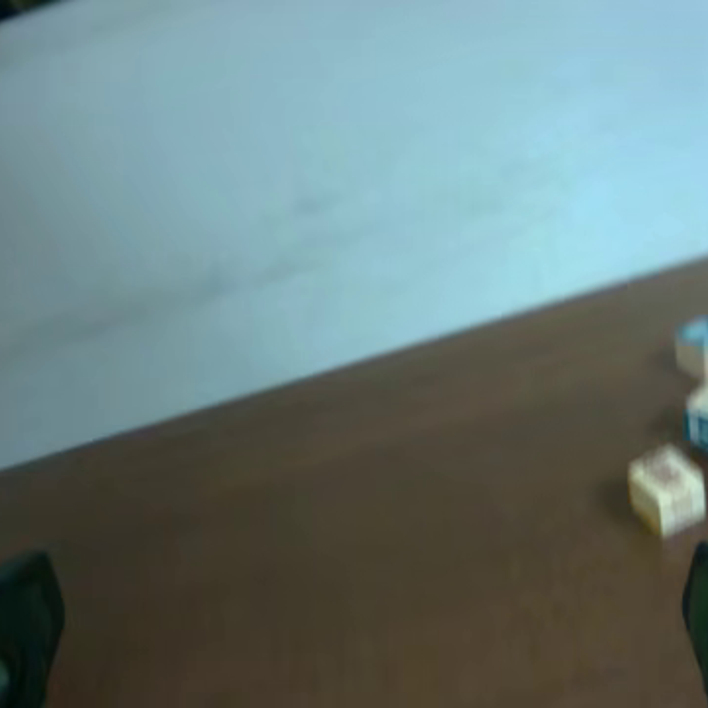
Q1. Is the pale block @ <665, 478> inside 0.2 meters of the manipulator's finger tips? (Y/N)
A1. N

